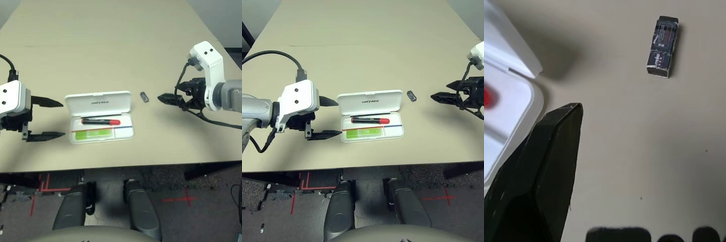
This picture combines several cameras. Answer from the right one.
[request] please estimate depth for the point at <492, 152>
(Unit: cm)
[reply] 24
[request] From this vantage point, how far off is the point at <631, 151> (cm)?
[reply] 22
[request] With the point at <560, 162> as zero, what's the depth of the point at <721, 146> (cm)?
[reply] 10
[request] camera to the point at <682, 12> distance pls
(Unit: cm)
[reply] 23
